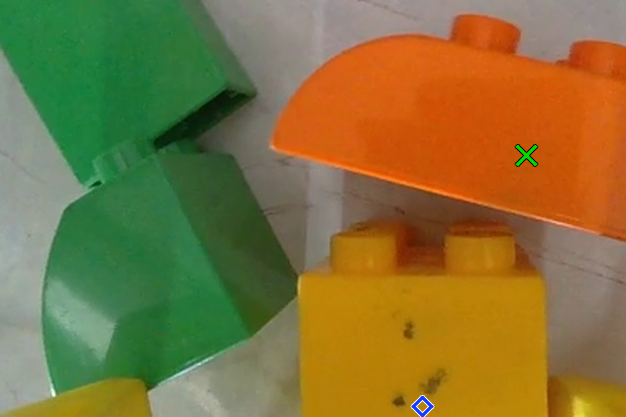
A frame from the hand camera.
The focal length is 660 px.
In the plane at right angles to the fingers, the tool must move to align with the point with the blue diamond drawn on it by 0.010 m right and 0.008 m up.
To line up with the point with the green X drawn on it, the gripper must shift right.
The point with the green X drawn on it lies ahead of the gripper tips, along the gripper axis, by 0.005 m.
